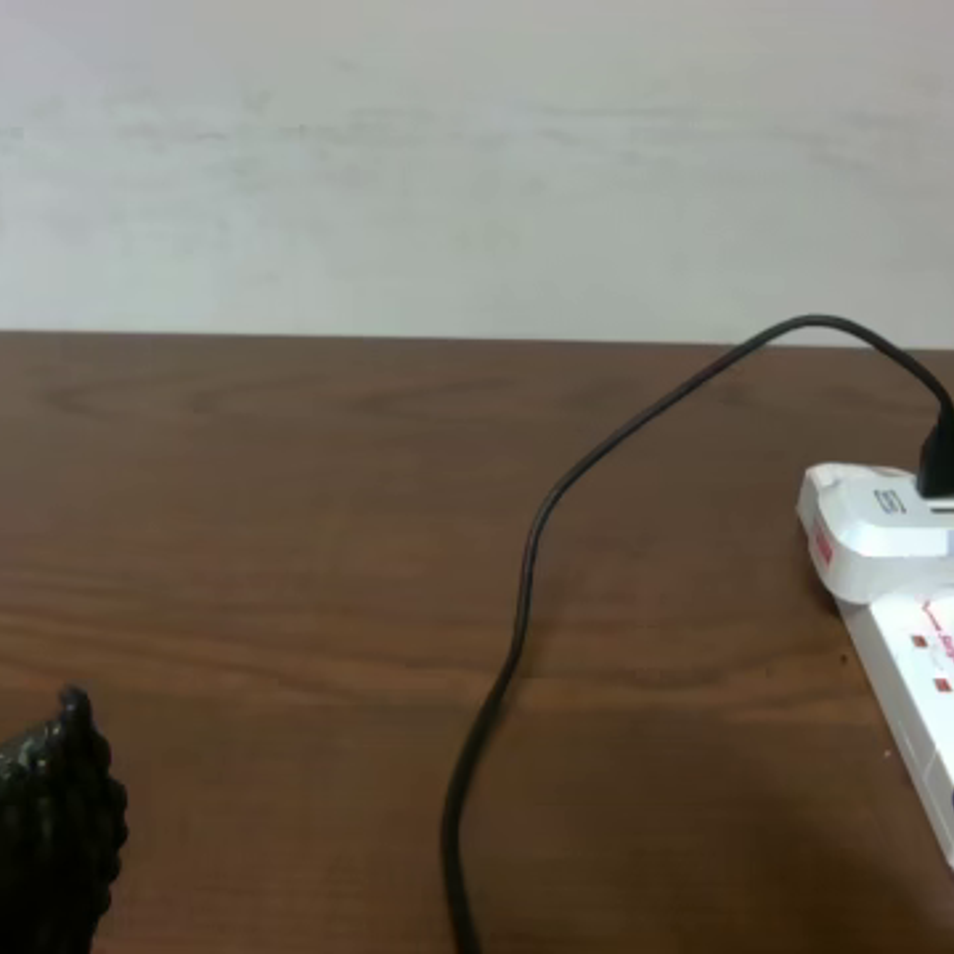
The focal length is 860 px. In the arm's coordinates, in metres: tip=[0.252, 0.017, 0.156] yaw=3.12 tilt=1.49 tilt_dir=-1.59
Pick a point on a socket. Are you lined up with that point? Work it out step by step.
Socket: pixel (952, 624)
Going straight down, the gripper lands: below the picture
Gap right in the picture ~ 0.150 m
Gap up in the picture ~ 0.179 m
Picture right, in the arm's axes = (cos(yaw), sin(yaw)) = (cos(3.12), sin(3.12)) = (-1.000, 0.022)
Picture up, in the arm's axes = (-sin(yaw), cos(yaw)) = (-0.022, -1.000)
Move = gap right * picture right + gap up * picture up = 0.150 * (-1.000, 0.022) + 0.179 * (-0.022, -1.000) = (-0.154, -0.176) m
New position = tip + move = (0.252, 0.017) + (-0.154, -0.176) = (0.098, -0.159) m
Length of the move = sqrt((-0.154)**2 + (-0.176)**2) = 0.234 m
Lined up (within 0.02 m)? 0.234 >= 0.02, so no
